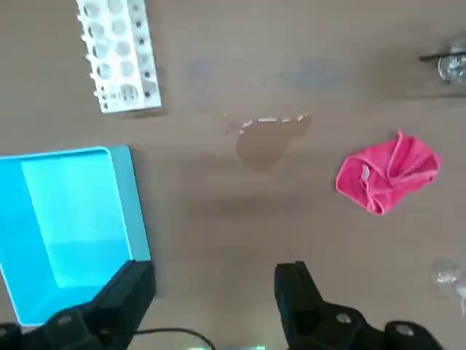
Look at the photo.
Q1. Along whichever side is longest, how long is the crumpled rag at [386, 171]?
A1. about 17.0 centimetres

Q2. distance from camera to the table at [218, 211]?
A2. about 57.1 centimetres

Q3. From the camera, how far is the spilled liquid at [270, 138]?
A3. about 53.3 centimetres

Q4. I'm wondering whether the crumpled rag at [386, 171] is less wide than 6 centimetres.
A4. no

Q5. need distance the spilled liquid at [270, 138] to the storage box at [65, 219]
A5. about 45.0 centimetres

